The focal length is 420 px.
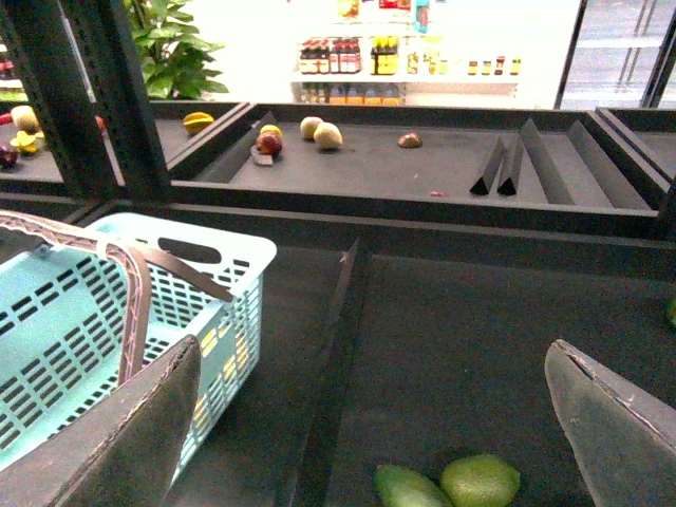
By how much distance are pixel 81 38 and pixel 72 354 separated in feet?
1.819

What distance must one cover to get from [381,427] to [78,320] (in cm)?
40.4

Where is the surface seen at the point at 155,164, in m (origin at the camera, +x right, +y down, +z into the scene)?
(-0.378, -0.195, 0.866)

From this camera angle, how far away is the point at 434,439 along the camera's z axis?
493 millimetres

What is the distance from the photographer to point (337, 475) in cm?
46.4

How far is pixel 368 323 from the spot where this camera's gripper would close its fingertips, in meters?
0.579

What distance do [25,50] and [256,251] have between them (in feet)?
2.045

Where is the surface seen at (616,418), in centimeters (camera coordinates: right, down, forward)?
(5.2, 3.0, 7.7)

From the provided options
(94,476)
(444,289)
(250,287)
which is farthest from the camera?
(444,289)

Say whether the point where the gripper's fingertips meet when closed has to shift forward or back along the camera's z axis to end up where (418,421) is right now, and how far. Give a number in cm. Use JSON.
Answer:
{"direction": "forward", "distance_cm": 41.6}

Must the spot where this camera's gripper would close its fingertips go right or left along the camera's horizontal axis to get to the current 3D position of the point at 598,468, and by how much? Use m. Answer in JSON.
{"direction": "right", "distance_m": 0.044}

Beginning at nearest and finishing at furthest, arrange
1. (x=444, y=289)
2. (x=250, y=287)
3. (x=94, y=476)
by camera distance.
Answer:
(x=94, y=476) → (x=250, y=287) → (x=444, y=289)

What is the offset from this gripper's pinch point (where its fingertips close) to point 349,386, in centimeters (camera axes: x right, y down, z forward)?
(0.7, 15.1, 47.3)

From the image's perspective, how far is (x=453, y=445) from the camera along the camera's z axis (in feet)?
1.588

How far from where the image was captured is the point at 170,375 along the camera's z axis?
0.270 feet

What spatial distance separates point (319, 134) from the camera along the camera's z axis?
122.3 centimetres

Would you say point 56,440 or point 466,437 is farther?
point 466,437

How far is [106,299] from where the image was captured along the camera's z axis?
0.561 metres

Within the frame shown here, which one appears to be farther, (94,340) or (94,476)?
(94,340)

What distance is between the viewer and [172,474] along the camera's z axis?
0.088m

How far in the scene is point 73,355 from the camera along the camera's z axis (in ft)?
1.723

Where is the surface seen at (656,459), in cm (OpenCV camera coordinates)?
(5.3, 3.4, 6.9)

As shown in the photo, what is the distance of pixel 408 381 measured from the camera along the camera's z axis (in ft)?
1.878

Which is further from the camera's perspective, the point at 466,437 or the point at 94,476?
the point at 466,437

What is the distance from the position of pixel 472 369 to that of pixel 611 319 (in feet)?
0.882

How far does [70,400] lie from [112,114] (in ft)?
1.753
